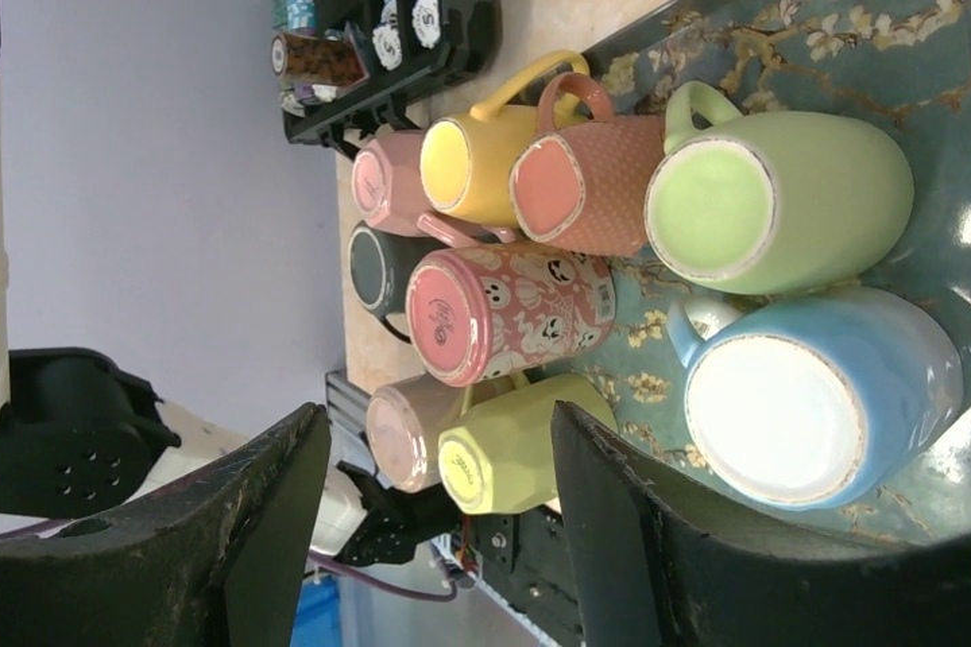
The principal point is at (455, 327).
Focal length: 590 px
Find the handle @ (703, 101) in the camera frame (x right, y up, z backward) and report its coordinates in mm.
(127, 115, -295)

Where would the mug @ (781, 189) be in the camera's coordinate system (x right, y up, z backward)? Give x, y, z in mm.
(117, 49, -207)

